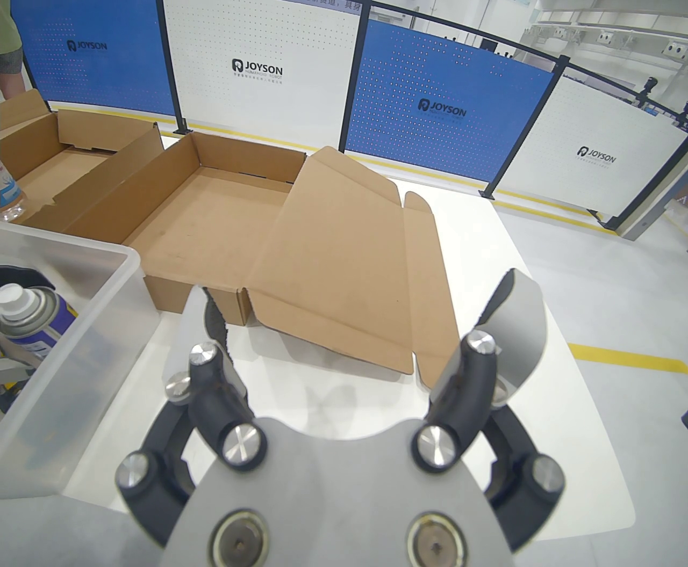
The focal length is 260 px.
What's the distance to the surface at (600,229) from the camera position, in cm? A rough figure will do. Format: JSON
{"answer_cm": 246}

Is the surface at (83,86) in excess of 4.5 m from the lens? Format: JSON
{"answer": false}

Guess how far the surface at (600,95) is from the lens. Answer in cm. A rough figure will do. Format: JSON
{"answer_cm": 180}

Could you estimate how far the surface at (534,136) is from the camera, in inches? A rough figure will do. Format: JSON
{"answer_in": 83}

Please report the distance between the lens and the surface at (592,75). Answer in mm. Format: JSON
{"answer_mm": 1769}

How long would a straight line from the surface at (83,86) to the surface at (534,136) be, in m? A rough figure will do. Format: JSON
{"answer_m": 4.07}

